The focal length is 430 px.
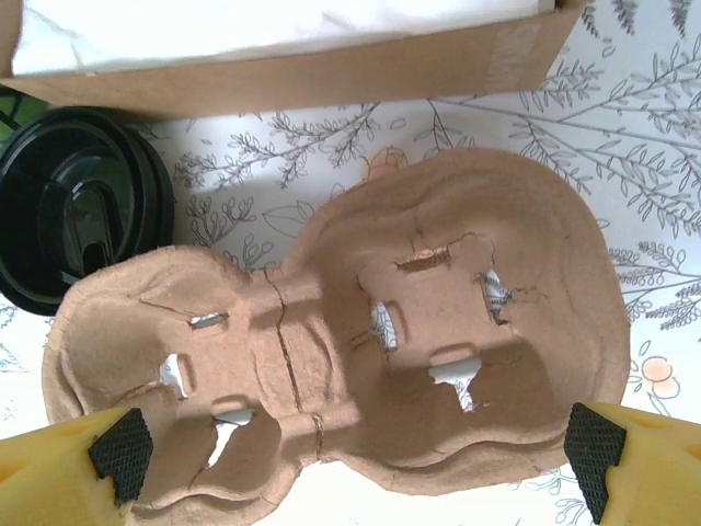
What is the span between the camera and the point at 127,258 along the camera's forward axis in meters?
0.175

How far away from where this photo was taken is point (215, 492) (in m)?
0.161

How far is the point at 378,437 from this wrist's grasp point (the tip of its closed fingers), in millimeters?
68

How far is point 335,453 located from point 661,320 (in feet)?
0.444

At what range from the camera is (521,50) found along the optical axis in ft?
0.461

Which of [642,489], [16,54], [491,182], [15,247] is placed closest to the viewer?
[642,489]

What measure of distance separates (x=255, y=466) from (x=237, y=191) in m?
0.119

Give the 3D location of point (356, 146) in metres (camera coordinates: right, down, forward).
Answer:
(0.001, -0.051, 0.189)

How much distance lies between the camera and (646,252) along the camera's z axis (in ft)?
0.546

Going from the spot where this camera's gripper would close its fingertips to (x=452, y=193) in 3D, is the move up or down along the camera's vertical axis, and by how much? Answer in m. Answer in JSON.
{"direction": "up", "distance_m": 0.059}

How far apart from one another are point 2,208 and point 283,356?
153mm

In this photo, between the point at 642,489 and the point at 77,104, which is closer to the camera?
the point at 642,489

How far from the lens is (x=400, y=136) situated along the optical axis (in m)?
0.185

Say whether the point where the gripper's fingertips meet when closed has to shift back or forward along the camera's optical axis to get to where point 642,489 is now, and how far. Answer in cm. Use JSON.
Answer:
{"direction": "back", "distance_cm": 2.2}

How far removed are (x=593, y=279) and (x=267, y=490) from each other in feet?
0.436

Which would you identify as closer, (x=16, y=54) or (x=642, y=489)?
(x=642, y=489)

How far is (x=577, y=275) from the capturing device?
13.6 cm

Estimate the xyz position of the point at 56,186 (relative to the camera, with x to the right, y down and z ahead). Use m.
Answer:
(-0.141, -0.036, 0.200)

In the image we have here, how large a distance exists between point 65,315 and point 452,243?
0.160m

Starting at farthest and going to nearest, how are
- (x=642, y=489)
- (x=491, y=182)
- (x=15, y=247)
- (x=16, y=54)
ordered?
(x=15, y=247), (x=16, y=54), (x=491, y=182), (x=642, y=489)

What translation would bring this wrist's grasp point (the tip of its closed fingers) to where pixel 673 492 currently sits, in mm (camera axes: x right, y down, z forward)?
(48, 0, -28)

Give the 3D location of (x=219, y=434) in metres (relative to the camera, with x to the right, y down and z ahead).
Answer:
(-0.065, 0.083, 0.205)

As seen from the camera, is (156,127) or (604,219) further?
(156,127)

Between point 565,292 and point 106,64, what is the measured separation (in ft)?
0.610

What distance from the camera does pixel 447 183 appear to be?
140 millimetres

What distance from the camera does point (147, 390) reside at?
196mm

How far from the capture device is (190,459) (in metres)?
0.179
